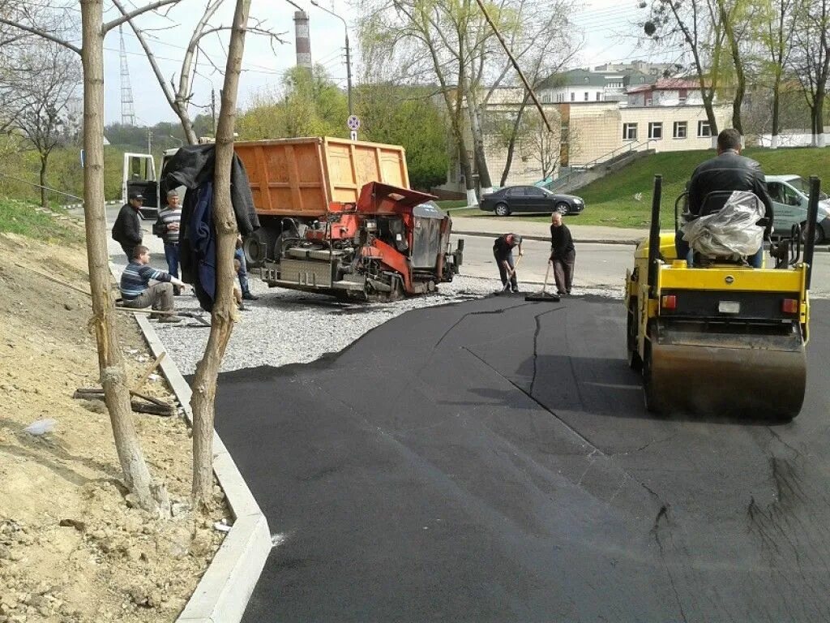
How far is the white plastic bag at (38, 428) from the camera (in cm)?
546.1
